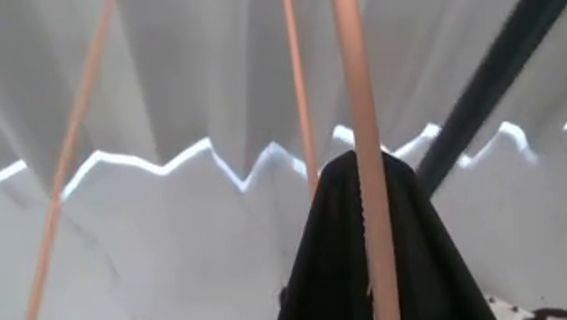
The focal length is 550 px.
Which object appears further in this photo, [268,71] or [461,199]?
[461,199]

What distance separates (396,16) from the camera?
0.991 m

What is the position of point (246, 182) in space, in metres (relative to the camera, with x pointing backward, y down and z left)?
(-1.305, 0.055, 0.087)

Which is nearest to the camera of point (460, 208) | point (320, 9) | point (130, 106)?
point (320, 9)

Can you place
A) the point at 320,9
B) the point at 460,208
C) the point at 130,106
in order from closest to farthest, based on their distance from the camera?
the point at 320,9 → the point at 130,106 → the point at 460,208

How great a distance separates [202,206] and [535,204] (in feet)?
2.719

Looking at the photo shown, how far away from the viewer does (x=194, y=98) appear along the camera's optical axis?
3.755ft

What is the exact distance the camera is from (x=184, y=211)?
125.8cm

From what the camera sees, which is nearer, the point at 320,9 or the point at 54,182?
the point at 320,9

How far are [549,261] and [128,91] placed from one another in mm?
1027

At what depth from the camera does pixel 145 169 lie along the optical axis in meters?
1.293

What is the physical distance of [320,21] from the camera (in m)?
0.967

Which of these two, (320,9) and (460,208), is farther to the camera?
(460,208)

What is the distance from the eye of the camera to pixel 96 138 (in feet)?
3.976

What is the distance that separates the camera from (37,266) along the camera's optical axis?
115.9cm

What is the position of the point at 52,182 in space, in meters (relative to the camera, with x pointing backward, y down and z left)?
(-1.227, 0.051, 0.504)

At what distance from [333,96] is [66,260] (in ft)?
2.168

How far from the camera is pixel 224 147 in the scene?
1.256m

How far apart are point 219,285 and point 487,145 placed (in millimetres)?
770

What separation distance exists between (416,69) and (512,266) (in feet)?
1.735

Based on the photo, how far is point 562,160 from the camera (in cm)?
142.1

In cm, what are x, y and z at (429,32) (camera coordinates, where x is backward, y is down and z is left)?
(-103.7, -24.1, -27.7)

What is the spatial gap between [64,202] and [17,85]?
0.329 metres
